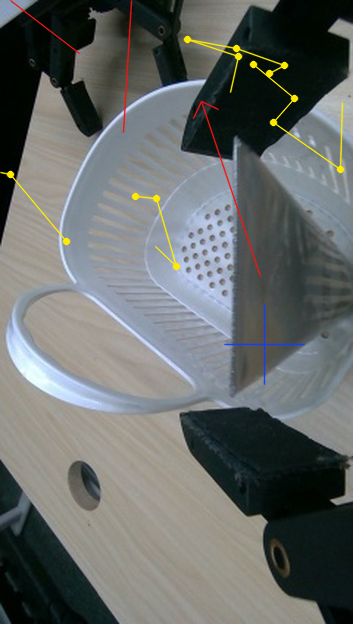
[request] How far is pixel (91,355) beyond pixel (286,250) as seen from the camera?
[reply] approx. 24 cm
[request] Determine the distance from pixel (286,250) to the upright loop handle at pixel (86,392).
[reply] approx. 7 cm
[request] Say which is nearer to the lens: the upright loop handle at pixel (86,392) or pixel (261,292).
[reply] pixel (261,292)
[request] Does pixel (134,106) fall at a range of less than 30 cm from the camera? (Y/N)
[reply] Y
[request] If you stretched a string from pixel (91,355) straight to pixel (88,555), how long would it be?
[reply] approx. 21 cm
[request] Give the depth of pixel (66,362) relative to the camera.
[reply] approx. 34 cm
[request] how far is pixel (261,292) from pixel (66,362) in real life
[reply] approx. 30 cm
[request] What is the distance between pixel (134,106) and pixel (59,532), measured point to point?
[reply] approx. 41 cm
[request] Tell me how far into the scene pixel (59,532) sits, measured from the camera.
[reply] approx. 35 cm
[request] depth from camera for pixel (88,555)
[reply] approx. 32 cm
